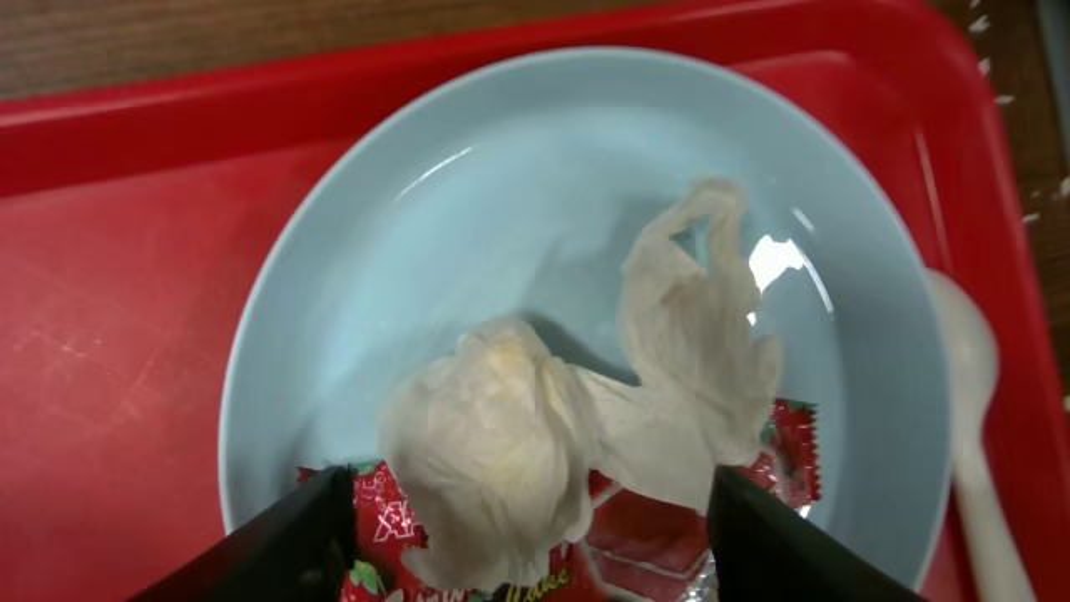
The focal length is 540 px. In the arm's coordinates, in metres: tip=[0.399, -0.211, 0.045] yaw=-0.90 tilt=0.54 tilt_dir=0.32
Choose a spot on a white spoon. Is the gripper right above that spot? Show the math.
White spoon: at (1005, 561)
Spot straight below the gripper: (508, 461)
Error right in the image ≈ 0.165 m
Error up in the image ≈ -0.044 m
Image right, in the arm's axes = (cos(yaw), sin(yaw)) = (cos(-0.90), sin(-0.90)) = (0.622, -0.783)
Image up, in the arm's axes = (-sin(yaw), cos(yaw)) = (0.783, 0.622)
Move = error right × image right + error up × image up = 0.165 × (0.622, -0.783) + (-0.044) × (0.783, 0.622) = (0.068, -0.157) m
New position = tip + move = (0.399, -0.211) + (0.068, -0.157) = (0.467, -0.368) m
Length of the move = √(0.068² + (-0.157)²) = 0.171 m
Lined up (within 0.02 m)? 0.171 ≥ 0.02, so no
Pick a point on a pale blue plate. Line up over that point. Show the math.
Pale blue plate: at (470, 219)
Spot straight below the gripper: (508, 461)
Error right in the image ≈ -0.008 m
Error up in the image ≈ 0.057 m
Image right, in the arm's axes = (cos(yaw), sin(yaw)) = (cos(-0.90), sin(-0.90)) = (0.622, -0.783)
Image up, in the arm's axes = (-sin(yaw), cos(yaw)) = (0.783, 0.622)
Move = error right × image right + error up × image up = -0.008 × (0.622, -0.783) + 0.057 × (0.783, 0.622) = (0.040, 0.042) m
New position = tip + move = (0.399, -0.211) + (0.040, 0.042) = (0.439, -0.169) m
Length of the move = √(0.040² + 0.042²) = 0.058 m
Lined up before moving (within 0.02 m)? 0.058 ≥ 0.02, so no
